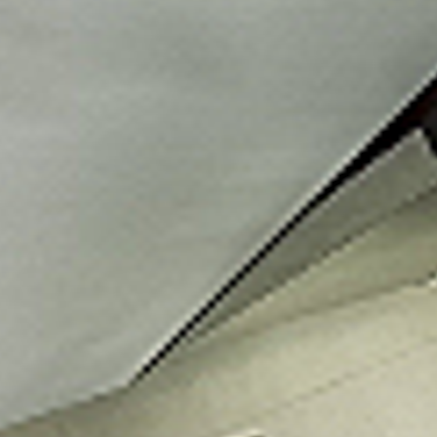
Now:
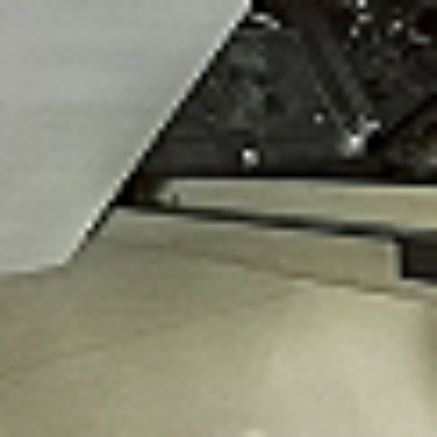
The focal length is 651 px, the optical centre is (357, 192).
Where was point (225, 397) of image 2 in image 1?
[253, 417]
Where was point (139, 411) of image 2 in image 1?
[170, 432]
